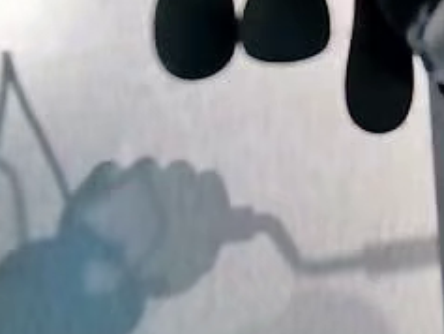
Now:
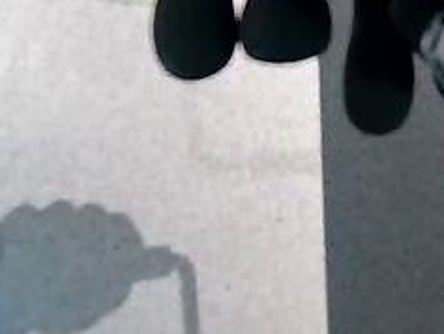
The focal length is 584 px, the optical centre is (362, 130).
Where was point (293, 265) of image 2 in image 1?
[398, 141]
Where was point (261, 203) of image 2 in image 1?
hidden
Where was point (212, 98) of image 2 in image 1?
out of view
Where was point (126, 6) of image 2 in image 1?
out of view
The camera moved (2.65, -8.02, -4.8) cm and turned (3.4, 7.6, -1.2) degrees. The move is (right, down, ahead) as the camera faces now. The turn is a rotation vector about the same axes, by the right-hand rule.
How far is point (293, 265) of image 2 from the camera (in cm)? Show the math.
Same point in image 1: (398, 141)
Lens distortion: small
Corrected for the turn = (398, 141) rotated by (-3.4, -7.6, 1.2) degrees = (320, 176)
Parallax in y = 176 - 265 = -89 px
Pixels from centre = 176 - 130 = 46 px
Depth = (focal length · move down - pixels from centre · move ahead) / parallax = (584 · (-8.02) - 46 · (-4.8)) / (-89) = (-4683.68 - (-220.8)) / (-89) = -4462.88 / (-89) = 50.1 cm
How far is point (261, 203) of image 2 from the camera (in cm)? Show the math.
Same point in image 1: hidden, so can't triangulate
Estimated depth ≈ 49.3 cm
